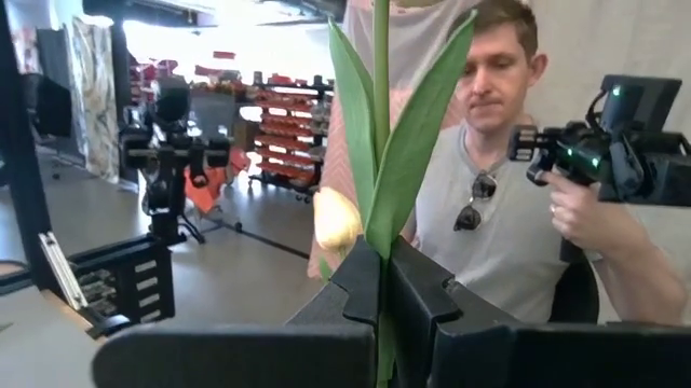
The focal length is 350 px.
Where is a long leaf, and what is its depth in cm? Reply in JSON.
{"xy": [414, 136], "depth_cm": 9.6}
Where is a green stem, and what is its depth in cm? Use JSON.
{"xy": [382, 122], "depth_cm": 10.3}
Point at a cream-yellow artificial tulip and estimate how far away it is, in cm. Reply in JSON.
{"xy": [337, 216], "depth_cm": 23.0}
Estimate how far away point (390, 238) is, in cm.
10.1
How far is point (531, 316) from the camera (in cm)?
72.7
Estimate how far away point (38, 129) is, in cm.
353.1
